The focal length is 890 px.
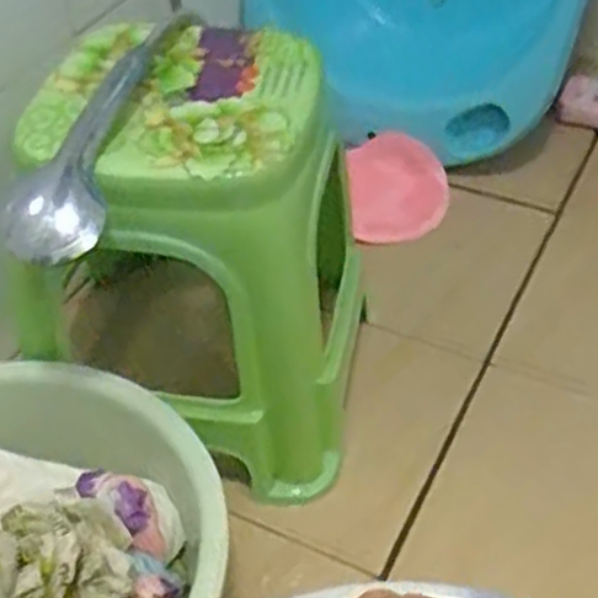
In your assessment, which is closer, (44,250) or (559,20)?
(44,250)

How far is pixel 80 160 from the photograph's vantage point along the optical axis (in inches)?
25.72

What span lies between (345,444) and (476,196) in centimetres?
44.0

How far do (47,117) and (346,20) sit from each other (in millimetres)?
560

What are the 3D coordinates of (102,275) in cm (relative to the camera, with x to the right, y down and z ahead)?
(-22.6, -2.8, 101.7)

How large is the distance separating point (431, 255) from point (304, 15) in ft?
1.15

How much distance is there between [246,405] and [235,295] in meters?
0.11

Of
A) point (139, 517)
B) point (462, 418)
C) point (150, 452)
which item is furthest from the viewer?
point (462, 418)

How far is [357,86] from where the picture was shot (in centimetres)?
115.0

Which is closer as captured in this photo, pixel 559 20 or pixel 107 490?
pixel 107 490

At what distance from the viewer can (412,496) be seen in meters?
0.85

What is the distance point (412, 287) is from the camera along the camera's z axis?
1.03m

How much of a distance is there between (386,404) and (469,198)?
1.220 feet

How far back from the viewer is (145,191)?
25.93 inches

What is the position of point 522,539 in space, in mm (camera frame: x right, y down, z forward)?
(205, 221, 818)

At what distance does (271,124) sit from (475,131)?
20.37 inches

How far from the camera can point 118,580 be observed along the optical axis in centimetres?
68.0

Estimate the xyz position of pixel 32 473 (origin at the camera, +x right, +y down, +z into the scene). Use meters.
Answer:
(-0.230, 0.150, 0.757)

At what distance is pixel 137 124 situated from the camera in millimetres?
712

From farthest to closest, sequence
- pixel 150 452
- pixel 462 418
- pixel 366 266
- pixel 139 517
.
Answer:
pixel 366 266 > pixel 462 418 > pixel 150 452 > pixel 139 517

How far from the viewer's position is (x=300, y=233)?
28.63 inches

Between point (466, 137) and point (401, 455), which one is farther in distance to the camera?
point (466, 137)

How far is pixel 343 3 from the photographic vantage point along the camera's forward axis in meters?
1.16
